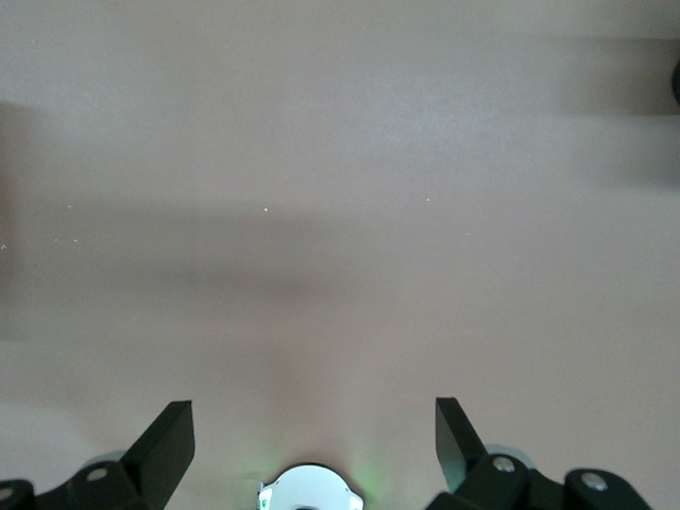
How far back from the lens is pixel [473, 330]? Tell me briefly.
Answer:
That's 66.3 cm.
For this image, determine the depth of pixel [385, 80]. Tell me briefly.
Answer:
It's 58.2 cm away.
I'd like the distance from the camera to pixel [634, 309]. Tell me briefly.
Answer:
Looks like 64.3 cm.
